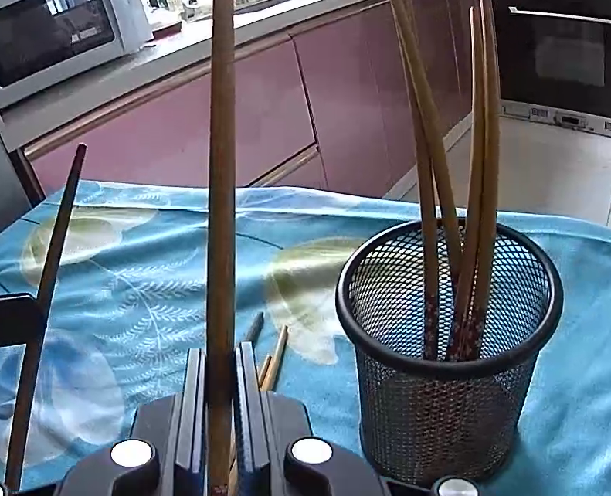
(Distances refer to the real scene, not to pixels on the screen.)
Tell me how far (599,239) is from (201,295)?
30.2cm

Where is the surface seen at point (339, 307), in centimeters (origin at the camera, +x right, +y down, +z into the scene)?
(1.3, 2.2, 17.6)

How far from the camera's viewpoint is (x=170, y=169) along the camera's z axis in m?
0.936

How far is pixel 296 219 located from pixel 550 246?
20.9 cm

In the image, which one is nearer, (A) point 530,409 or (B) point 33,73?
(A) point 530,409

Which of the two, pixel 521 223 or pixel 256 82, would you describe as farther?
pixel 256 82

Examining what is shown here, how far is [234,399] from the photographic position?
10.2 centimetres

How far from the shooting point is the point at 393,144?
64.42 inches

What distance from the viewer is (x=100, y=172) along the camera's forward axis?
0.816 meters

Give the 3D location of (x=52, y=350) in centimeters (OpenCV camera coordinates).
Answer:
(-19.2, 8.0, 32.1)

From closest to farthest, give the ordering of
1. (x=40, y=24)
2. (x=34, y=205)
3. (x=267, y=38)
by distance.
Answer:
(x=34, y=205) < (x=40, y=24) < (x=267, y=38)

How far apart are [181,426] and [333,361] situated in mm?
200

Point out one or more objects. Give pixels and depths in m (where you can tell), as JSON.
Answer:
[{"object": "round black wire-mesh holder", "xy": [446, 369]}, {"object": "white microwave oven", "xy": [58, 28], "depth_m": 0.825}]

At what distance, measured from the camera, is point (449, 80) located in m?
1.907

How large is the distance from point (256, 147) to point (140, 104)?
33.8 cm

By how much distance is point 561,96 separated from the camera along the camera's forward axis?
1993 mm

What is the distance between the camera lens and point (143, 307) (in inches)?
13.79

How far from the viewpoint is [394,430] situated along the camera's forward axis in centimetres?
18.4
